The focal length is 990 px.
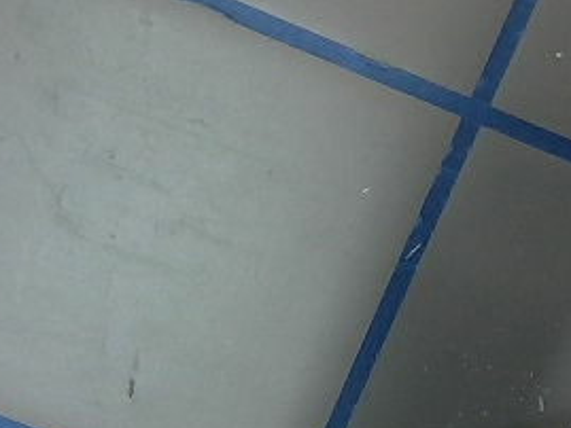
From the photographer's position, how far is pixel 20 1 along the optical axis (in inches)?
18.47

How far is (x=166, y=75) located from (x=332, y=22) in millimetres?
81

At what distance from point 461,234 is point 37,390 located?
22.7 centimetres

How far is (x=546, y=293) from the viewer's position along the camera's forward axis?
47.4 centimetres

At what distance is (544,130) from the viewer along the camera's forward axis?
45.8 cm

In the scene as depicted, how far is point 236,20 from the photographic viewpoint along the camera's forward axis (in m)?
0.461

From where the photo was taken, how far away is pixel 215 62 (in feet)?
1.530

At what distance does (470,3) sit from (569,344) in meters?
0.172

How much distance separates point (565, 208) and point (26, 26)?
26.7cm

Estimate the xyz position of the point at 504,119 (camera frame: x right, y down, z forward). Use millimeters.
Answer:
(102, -44, 459)

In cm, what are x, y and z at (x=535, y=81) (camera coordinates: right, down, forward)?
(11.6, -6.2, 45.4)

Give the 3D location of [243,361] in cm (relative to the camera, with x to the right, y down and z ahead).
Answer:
(-2.1, 7.3, 49.5)

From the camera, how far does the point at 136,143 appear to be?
0.478 m

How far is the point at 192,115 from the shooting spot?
47.3 centimetres

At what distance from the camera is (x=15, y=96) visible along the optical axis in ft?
1.570

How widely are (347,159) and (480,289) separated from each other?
91mm

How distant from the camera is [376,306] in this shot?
19.02 inches

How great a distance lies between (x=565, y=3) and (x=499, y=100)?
2.09 inches
